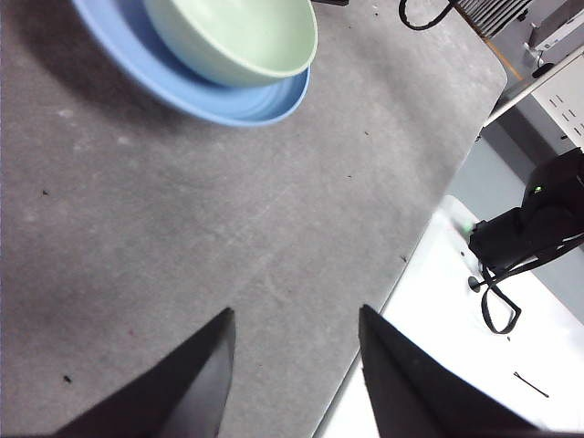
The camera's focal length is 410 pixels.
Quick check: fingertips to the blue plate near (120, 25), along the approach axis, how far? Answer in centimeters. About 24.3 cm along the axis.
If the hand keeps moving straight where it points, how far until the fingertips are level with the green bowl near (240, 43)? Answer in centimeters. Looks like 31.2 cm.
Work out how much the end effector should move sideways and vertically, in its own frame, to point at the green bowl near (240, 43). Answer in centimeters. It's 5.5 cm left and 8.9 cm up.
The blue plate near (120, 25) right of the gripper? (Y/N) N
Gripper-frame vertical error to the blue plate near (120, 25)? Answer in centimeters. It's 9.9 cm up in the gripper's frame.
